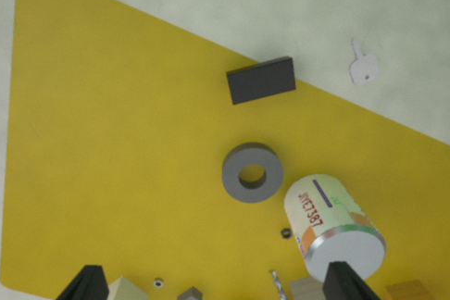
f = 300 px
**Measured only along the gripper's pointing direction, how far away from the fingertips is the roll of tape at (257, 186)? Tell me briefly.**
Roughly 231 millimetres.

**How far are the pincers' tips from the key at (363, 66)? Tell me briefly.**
About 292 millimetres.

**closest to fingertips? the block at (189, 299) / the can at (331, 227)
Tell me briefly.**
The nearer one: the can.

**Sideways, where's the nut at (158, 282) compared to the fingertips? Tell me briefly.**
81 millimetres left, approximately.

